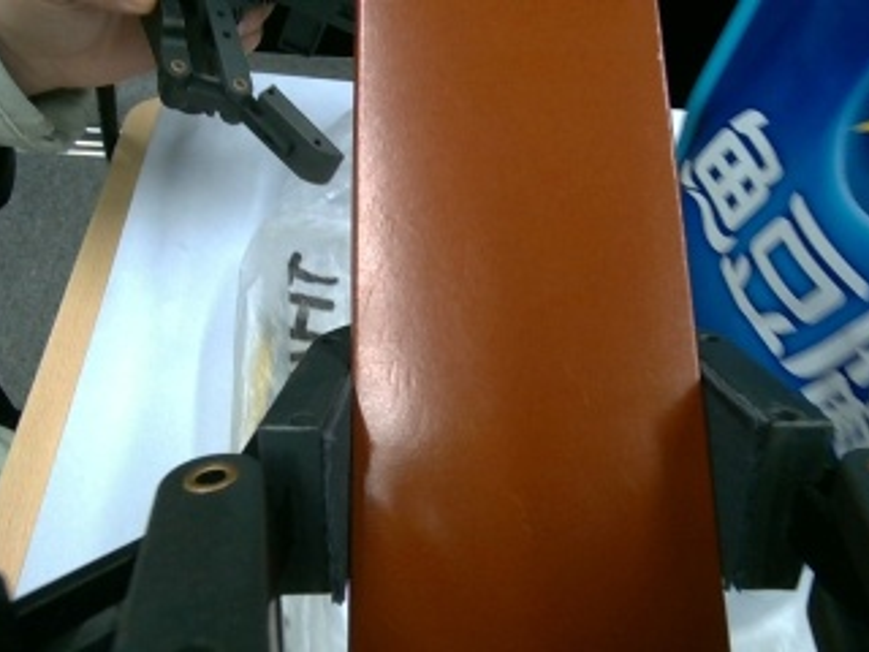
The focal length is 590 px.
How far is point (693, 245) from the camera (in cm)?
21.5
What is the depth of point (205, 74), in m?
0.232
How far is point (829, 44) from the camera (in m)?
0.170
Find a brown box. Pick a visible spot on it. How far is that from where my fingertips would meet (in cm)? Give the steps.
Where the fingertips would meet: pixel (510, 361), depth: about 11.2 cm
Brown box: pixel (514, 313), depth: about 8.3 cm
Forward = object depth - fingertip depth = 8.3 - 11.2 = -2.9 cm
Right of the fingertips: about -0.2 cm
Down from the fingertips: about -0.8 cm
Total distance = sqrt(forward^2 + right^2 + down^2) = sqrt((-2.9)^2 + (-0.2)^2 + (-0.8)^2) = 3.0 cm
